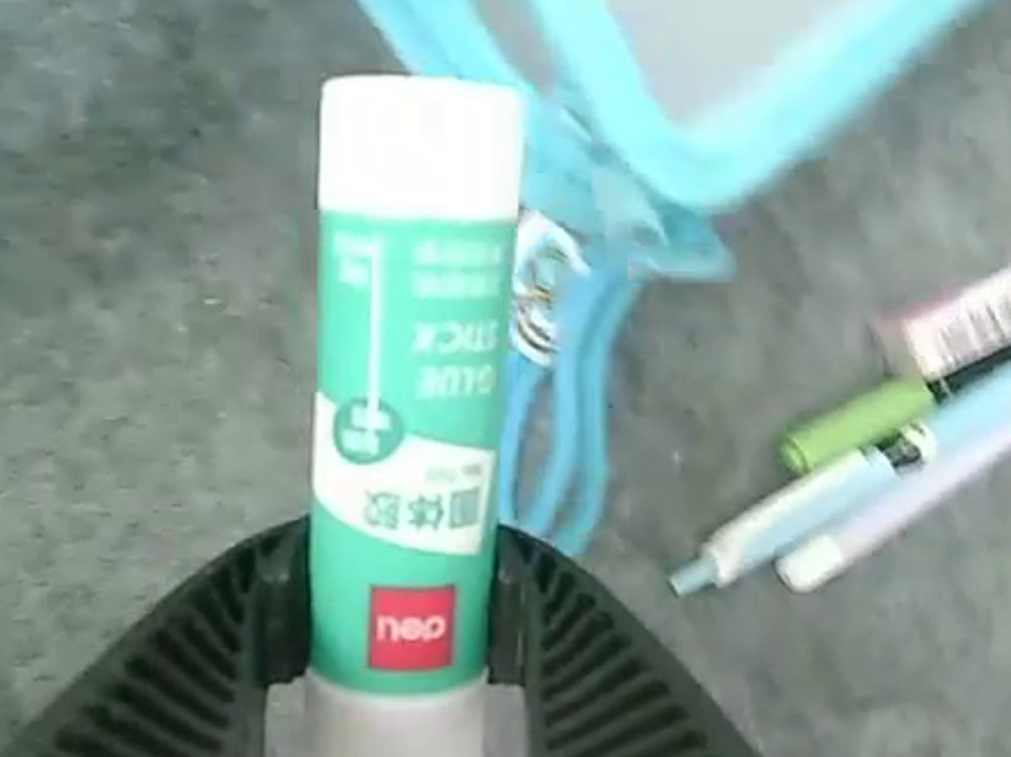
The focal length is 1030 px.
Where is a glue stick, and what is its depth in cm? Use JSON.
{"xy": [416, 151], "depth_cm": 10.6}
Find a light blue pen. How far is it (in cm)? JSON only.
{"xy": [797, 511], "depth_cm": 26.6}
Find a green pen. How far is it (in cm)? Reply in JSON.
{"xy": [898, 402], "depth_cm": 27.3}
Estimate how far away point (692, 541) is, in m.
0.27
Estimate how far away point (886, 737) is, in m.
0.28
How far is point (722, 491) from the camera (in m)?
0.27
